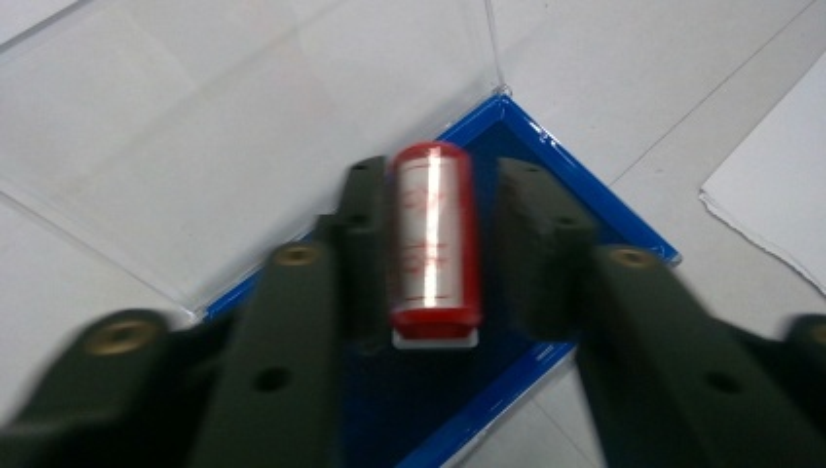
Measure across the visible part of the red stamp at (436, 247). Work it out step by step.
Physical span ≈ 5.1 cm
Edges: (436, 143), (436, 348)
Span in the image = 348 - 143 = 205 px
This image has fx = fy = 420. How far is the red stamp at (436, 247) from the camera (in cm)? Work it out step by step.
Distance = focal length · physical span / span in the image = 420 · 5.1 / 205 = 10.4 cm
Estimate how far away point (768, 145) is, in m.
0.16
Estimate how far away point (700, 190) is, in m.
0.15
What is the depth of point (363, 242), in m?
0.08
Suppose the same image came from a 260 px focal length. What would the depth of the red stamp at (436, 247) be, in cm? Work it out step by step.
Distance = focal length · physical span / span in the image = 260 · 5.1 / 205 = 6.5 cm
